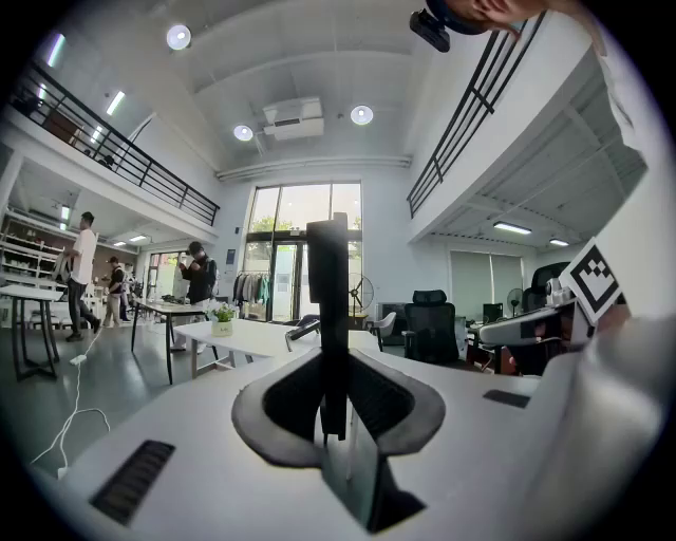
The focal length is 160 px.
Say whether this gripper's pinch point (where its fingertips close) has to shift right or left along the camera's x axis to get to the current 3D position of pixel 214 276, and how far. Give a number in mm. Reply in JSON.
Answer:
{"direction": "left", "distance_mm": 1781}

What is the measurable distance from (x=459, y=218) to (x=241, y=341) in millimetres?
4040

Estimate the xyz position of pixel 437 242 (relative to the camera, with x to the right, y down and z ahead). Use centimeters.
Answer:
(281.4, -76.0, 384.7)

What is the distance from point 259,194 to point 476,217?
616.8cm

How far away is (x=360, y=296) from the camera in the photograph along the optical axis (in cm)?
328.7

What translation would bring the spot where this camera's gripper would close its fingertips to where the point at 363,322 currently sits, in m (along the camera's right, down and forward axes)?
(0.670, 1.138, 3.377)

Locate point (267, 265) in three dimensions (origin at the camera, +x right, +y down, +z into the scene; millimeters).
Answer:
(-1891, -135, 4359)

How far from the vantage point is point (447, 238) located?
151.09 inches

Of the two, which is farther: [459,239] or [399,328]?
[459,239]

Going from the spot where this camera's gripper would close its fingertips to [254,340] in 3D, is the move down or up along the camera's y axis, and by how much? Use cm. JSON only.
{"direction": "down", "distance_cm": 31.4}

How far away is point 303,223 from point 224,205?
2.906 meters

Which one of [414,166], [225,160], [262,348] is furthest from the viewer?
[225,160]

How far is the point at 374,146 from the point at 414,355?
5.306m

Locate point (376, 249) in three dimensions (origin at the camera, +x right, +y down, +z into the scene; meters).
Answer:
(1.084, -0.526, 3.964)

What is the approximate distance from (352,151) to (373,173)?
914 millimetres

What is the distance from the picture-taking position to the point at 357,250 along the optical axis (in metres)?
4.290

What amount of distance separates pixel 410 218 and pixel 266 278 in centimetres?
418.5

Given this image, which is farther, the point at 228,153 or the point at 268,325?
the point at 228,153

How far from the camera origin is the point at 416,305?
1.485m

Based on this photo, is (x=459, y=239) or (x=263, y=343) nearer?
(x=263, y=343)

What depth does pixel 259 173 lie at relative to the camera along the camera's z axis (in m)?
4.415

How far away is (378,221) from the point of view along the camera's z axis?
408.0 centimetres

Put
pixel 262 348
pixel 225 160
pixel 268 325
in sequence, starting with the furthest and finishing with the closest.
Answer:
1. pixel 225 160
2. pixel 268 325
3. pixel 262 348

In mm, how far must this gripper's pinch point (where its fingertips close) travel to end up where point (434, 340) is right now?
1584

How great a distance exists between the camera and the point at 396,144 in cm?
390.1

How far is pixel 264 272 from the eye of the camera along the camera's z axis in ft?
14.203

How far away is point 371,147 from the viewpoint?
4.010 m
